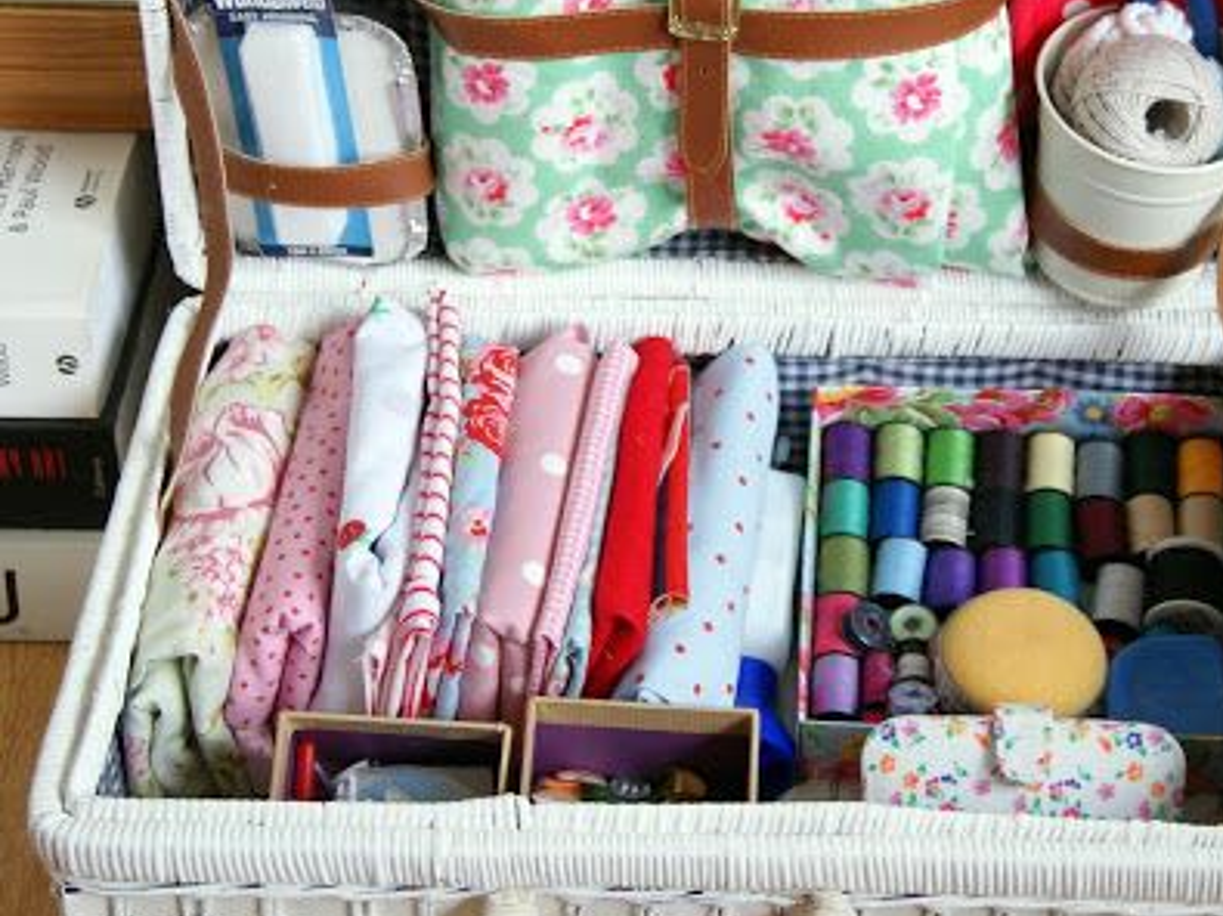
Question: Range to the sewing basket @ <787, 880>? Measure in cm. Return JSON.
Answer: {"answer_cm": 118.1}

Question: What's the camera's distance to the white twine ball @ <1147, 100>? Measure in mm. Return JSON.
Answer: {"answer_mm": 1293}

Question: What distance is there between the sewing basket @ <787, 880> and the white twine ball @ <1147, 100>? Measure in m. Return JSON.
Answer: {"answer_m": 0.301}

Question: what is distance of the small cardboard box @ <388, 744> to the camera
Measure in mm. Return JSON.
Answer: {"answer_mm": 1252}

